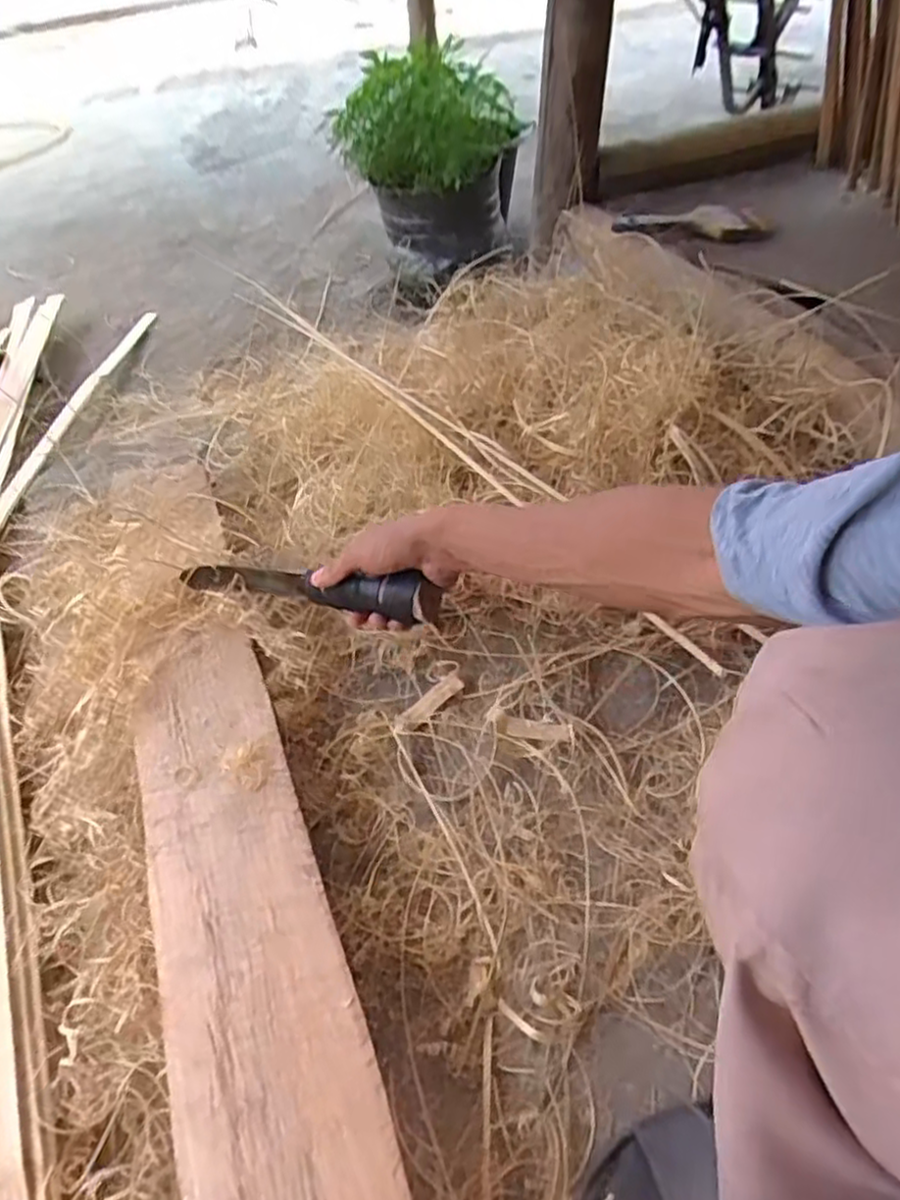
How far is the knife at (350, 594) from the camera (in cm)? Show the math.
Opposite edges: (184, 584), (442, 593)
True span parallel to the image plane ≈ 24.3 cm
Span in the image = √((442 − 184)² + (593 − 584)²) = 258 px
Focal length ≈ 730 px
Depth = focal length × true span / span in the image = 730 × 24.3 / 258 = 68.8 cm
